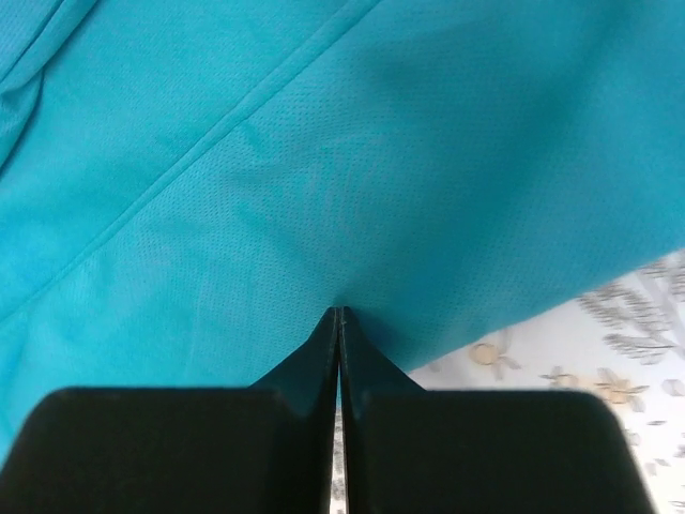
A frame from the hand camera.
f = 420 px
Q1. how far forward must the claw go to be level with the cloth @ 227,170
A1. 3.1 centimetres.

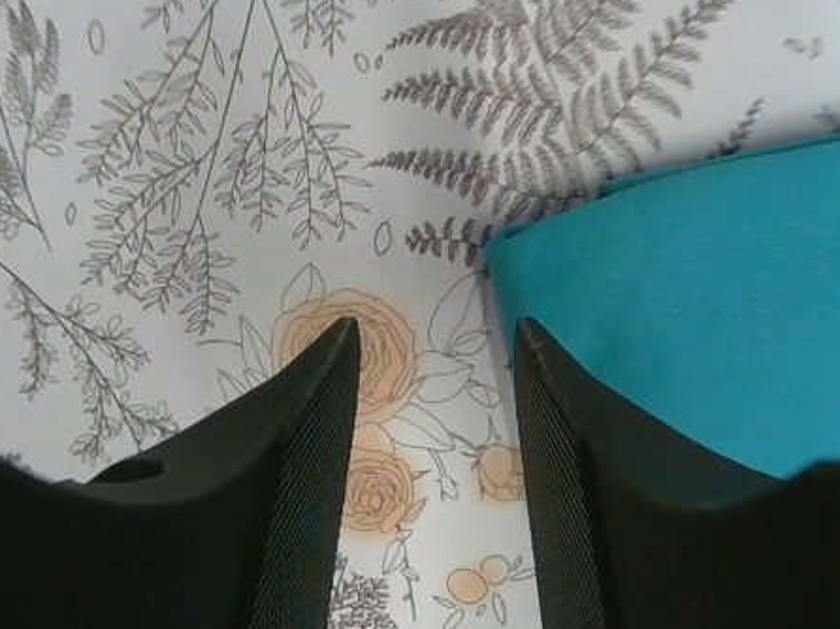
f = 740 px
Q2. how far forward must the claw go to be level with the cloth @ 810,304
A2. 2.2 centimetres.

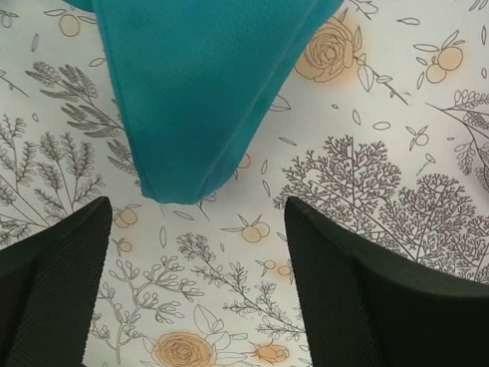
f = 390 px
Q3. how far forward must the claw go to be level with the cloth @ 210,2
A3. 2.7 centimetres.

